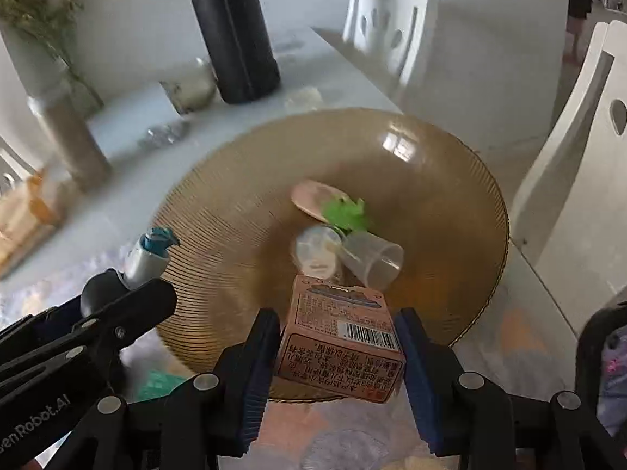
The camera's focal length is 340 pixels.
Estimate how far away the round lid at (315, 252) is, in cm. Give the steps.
Physical span ≈ 4.0 cm
Edges: (291, 252), (339, 253)
Span in pixels = √((339 − 291)² + (253 − 252)²) = 48 px
Distance = focal length × physical span ÷ span in pixels = 340 × 4.0 ÷ 48 = 28.3 cm
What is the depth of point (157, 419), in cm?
6.5
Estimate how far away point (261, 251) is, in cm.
30.2
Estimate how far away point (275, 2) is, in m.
0.776
